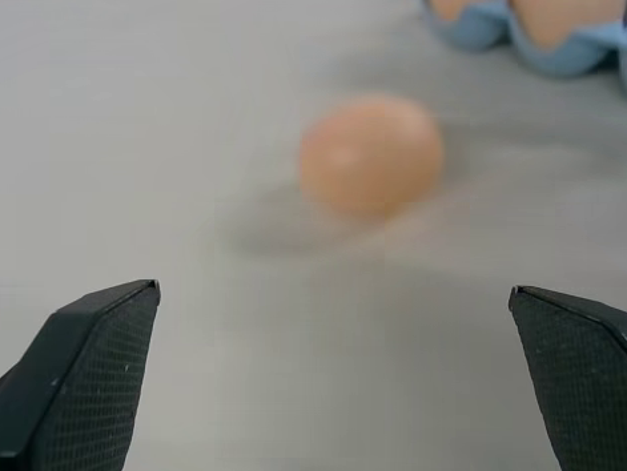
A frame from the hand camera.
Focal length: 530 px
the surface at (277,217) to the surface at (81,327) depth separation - 4.9 inches
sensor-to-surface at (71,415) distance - 2.5 inches
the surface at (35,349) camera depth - 2.6 inches
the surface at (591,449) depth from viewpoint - 2.9 inches
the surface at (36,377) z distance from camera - 2.5 inches
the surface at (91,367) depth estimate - 2.7 inches
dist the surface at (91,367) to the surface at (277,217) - 5.1 inches
